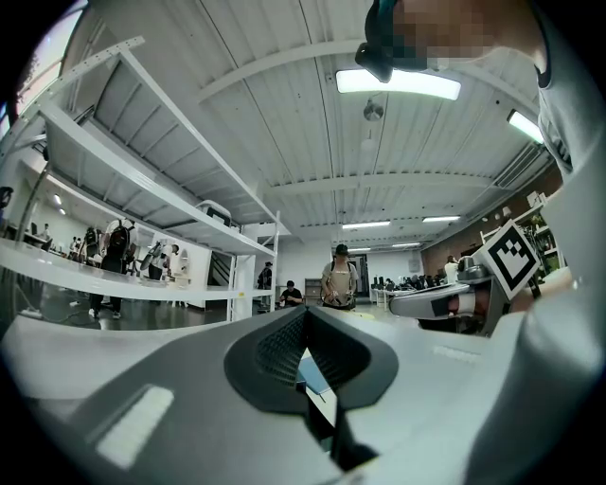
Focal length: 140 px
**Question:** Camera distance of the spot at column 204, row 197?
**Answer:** 4 ft

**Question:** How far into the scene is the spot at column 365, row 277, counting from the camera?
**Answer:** 18 ft

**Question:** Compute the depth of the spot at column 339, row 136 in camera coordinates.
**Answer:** 5 ft

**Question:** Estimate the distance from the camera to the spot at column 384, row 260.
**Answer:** 17 ft

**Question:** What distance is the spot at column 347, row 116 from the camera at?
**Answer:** 4 ft

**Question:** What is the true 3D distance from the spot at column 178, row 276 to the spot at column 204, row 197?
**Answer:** 11 ft

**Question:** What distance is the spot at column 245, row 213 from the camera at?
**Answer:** 5 ft

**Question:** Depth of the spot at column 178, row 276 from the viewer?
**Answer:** 10 ft

